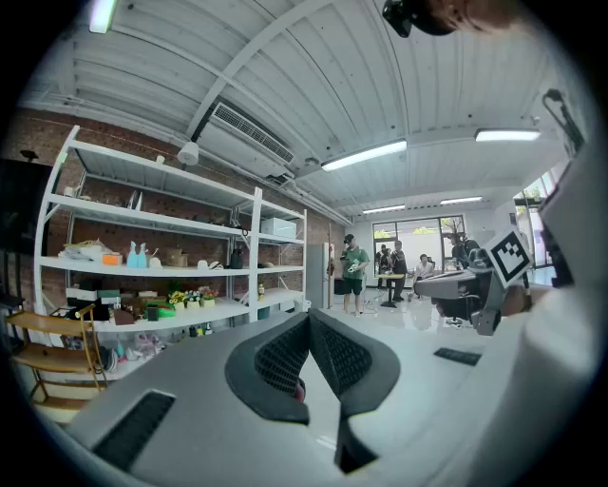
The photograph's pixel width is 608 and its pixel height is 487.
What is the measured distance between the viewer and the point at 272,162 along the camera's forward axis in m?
1.926

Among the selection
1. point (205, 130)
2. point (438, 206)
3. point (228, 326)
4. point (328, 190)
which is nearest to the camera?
point (205, 130)

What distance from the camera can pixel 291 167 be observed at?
2.580 m

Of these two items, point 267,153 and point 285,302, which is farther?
point 285,302

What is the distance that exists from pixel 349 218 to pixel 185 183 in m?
5.363

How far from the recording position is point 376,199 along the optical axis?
3.544 meters

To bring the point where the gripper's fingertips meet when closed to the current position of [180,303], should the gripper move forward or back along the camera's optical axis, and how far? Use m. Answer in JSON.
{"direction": "forward", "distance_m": 0.965}

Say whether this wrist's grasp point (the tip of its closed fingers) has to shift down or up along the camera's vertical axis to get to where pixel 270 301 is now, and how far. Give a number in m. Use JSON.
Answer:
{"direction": "down", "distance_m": 0.699}

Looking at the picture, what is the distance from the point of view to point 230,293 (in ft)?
5.915

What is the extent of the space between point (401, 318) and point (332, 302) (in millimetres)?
1562

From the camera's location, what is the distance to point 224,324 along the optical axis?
1.706 metres

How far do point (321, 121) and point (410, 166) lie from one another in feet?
6.579

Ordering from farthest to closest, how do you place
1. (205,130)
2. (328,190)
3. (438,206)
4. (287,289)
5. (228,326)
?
(438,206)
(328,190)
(287,289)
(228,326)
(205,130)

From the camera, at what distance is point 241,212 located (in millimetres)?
2098

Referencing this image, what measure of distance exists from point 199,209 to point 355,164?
2.677 metres

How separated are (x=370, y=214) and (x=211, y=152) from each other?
5523 mm

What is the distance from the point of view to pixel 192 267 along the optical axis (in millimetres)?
1176

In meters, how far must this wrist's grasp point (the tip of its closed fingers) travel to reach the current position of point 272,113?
1.878

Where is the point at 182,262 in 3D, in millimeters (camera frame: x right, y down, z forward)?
(-1224, 199, 1147)

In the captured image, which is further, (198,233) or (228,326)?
(228,326)

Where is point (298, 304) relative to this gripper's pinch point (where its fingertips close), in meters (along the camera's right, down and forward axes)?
(-0.152, 0.998, 2.203)

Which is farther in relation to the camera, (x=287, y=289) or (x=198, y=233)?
(x=287, y=289)

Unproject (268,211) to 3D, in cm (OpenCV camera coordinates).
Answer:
(-58.9, -47.3, 210.6)

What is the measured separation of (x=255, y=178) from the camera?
7.122ft

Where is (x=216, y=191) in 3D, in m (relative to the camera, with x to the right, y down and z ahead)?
(-0.998, -0.561, 1.370)

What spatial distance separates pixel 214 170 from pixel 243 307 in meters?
1.902

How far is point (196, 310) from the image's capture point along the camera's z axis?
3.745ft
